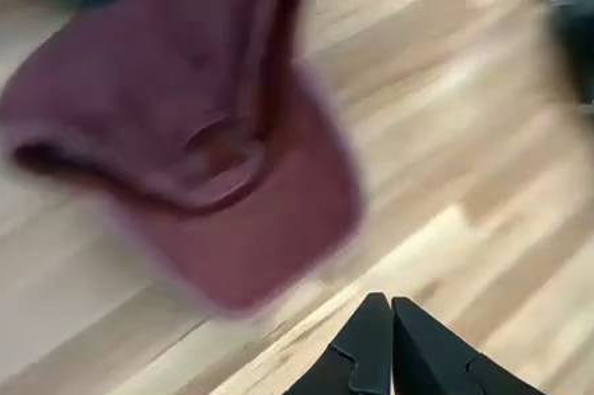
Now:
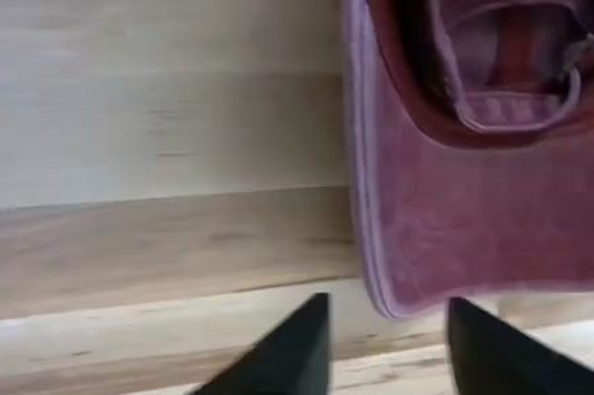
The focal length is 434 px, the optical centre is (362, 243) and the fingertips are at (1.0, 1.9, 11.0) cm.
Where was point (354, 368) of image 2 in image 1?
[255, 367]
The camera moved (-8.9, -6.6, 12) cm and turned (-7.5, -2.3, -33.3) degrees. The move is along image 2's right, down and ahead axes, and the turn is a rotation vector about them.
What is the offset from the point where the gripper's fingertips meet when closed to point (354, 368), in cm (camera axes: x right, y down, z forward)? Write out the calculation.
Same point in image 1: (255, 367)
Lens distortion: small
Corrected for the turn = (255, 367) rotated by (7.5, 2.3, 33.3) degrees = (241, 238)
Parallax in y = 238 − 368 = -130 px
Pixels from centre = 238 − 243 = -5 px
Depth = (focal length × move down − pixels from centre × move ahead) / parallax = (434 × (-6.6) − (-5) × 12) / (-130) = (-2864.4 − (-60)) / (-130) = -2804.4 / (-130) = 21.6 cm
Right of the camera = (x − centre x) × depth / focal length = (354 − 362) × 21.6 / 434 = -0.4 cm
Down from the camera = (y − centre y) × depth / focal length = (368 − 243) × 21.6 / 434 = 6.2 cm
From the fingertips = (right, down, depth) − fingertips = (-0.4, 6.2, 21.6) − (1.0, 1.9, 11.0) = (-1.4, 4.3, 10.6) cm
Between the fingers? no
